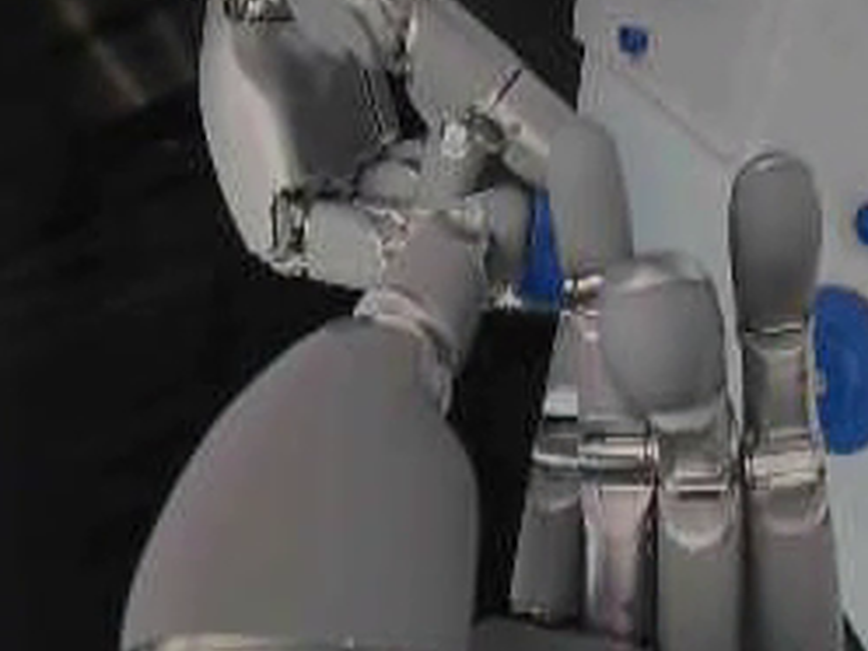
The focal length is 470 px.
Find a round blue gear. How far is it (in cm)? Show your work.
Position in the image: (859, 358)
Edges: (852, 293), (863, 450)
Size in pixels = √((863 - 852)² + (450 - 293)²) = 157 px
True size ≈ 5.3 cm
Depth = focal length · true size / size in pixels = 470 · 5.3 / 157 = 15.9 cm
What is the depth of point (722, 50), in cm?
18.4
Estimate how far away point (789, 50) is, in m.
0.16
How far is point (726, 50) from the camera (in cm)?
18.2
